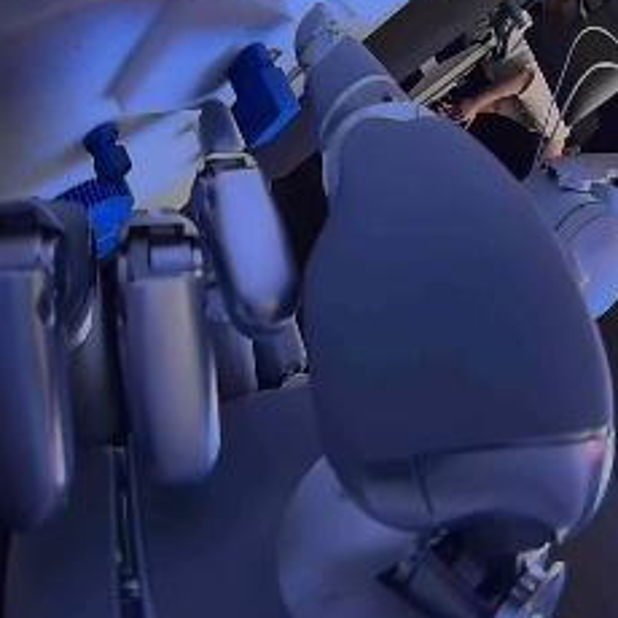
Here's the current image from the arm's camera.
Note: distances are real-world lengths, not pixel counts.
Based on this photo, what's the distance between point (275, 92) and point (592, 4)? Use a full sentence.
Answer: The distance from point (275, 92) to point (592, 4) is 1474 mm.
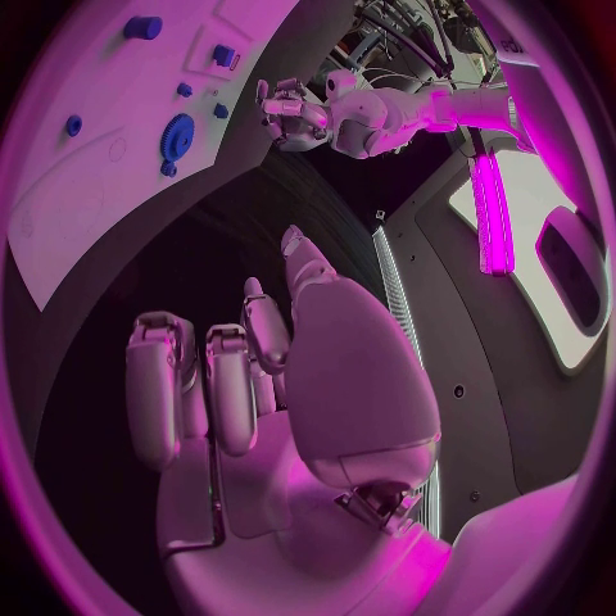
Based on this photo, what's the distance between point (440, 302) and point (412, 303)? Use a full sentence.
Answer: The distance from point (440, 302) to point (412, 303) is 313 mm.
